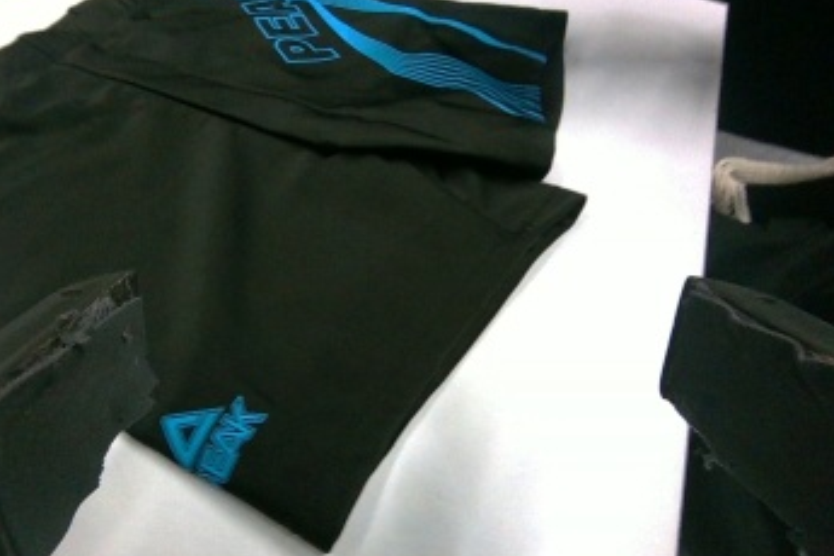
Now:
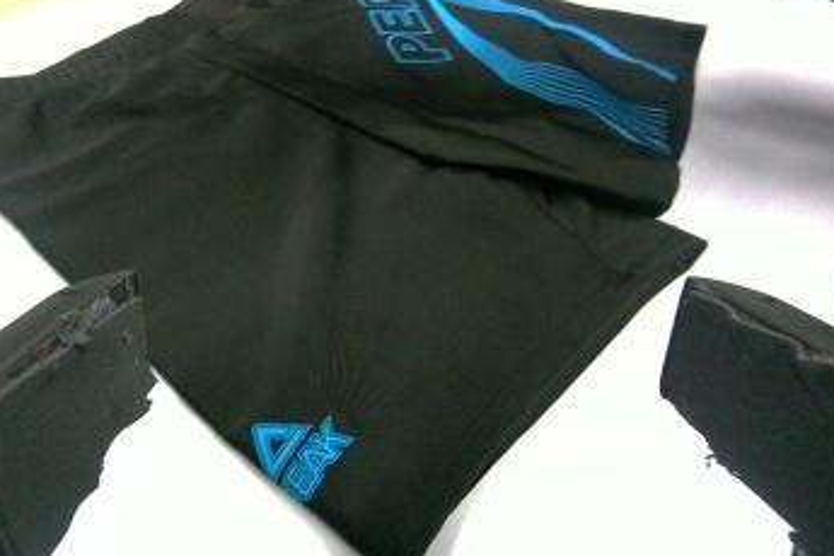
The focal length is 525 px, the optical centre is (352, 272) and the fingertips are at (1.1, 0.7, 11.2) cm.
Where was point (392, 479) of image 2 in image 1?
[309, 447]
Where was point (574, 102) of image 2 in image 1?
[456, 85]
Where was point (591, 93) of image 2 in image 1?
[471, 76]
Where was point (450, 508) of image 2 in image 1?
[370, 468]
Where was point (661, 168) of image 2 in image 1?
[539, 136]
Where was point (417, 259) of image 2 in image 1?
[318, 241]
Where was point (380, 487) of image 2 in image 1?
[297, 456]
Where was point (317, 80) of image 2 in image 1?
[207, 84]
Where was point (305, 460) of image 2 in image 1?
[219, 442]
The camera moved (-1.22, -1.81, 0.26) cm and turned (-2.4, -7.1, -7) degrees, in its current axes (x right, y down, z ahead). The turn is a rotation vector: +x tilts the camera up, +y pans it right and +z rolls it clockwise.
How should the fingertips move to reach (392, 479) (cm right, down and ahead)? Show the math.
Same point in image 1: (309, 447)
Lens distortion: small
With the camera's turn undone = (309, 447) rotated by (2.4, 7.1, 7) degrees = (355, 420)
Parallax in y = 420 - 479 = -59 px
Pixels from centre = 420 - 272 = 148 px
Depth = (focal length · move down - pixels from centre · move ahead) / parallax = (525 · (-1.81) - 148 · 0.26) / (-59) = (-950.25 - 38.48) / (-59) = -988.73 / (-59) = 16.8 cm
Right of the camera = (x - centre x) · depth / focal length = (392 - 352) · 16.8 / 525 = 1.3 cm
Down from the camera = (y - centre y) · depth / focal length = (479 - 272) · 16.8 / 525 = 6.6 cm
From the fingertips = (right, down, depth) - fingertips = (1.3, 6.6, 16.8) - (1.1, 0.7, 11.2) = (0.2, 5.9, 5.6) cm
Would closing now pinch that exact spot? no
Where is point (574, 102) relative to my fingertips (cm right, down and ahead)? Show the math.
Same point in image 1: (456, 85)
Lens distortion: small
With the camera's turn undone = (456, 85) rotated by (2.4, 7.1, 7) degrees = (553, 72)
Parallax in y = 72 - 102 = -30 px
Pixels from centre = 72 - 272 = -200 px
Depth = (focal length · move down - pixels from centre · move ahead) / parallax = (525 · (-1.81) - (-200) · 0.26) / (-30) = (-950.25 - (-52)) / (-30) = -898.25 / (-30) = 29.9 cm
Right of the camera = (x - centre x) · depth / focal length = (574 - 352) · 29.9 / 525 = 12.6 cm
Down from the camera = (y - centre y) · depth / focal length = (102 - 272) · 29.9 / 525 = -9.7 cm
From the fingertips = (right, down, depth) - fingertips = (12.6, -9.7, 29.9) - (1.1, 0.7, 11.2) = (11.5, -10.4, 18.7) cm
Would closing now pinch that exact spot? no
